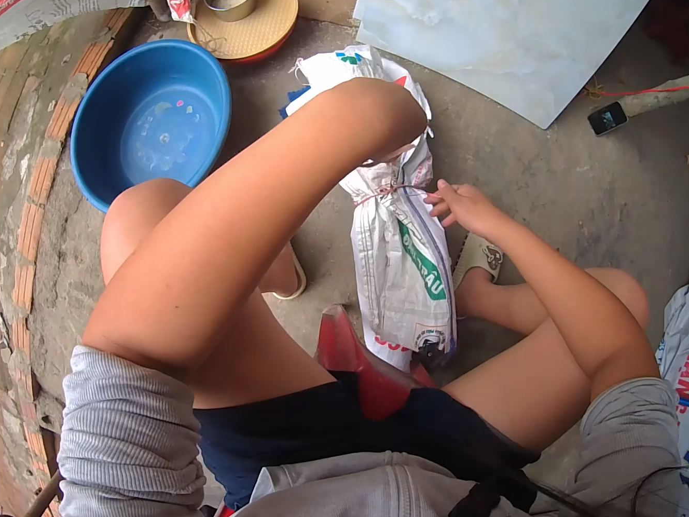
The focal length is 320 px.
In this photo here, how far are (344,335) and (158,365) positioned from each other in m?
0.425

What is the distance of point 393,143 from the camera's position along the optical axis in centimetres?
20.3

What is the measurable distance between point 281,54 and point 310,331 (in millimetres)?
688

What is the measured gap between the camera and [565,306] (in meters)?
0.280

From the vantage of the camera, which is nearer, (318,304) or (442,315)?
(442,315)

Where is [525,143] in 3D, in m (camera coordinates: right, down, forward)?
(0.508, -0.310, 0.746)

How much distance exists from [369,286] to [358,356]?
0.500 feet

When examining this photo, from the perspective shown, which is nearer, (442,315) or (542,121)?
(442,315)

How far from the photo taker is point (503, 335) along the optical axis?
772 mm

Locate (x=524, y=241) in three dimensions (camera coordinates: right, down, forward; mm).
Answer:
(215, -18, 339)

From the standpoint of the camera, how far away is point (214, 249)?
16.6 cm

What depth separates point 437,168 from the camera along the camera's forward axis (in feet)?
2.416

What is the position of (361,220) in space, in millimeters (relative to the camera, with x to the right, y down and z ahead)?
(29, -66, 547)

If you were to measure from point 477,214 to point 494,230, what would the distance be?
3.1 centimetres

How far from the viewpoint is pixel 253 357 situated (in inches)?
10.92

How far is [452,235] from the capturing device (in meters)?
0.776

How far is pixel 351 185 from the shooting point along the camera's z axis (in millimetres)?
542

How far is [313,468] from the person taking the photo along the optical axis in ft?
0.864

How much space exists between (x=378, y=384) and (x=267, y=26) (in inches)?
29.39

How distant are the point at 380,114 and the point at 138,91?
0.743 meters
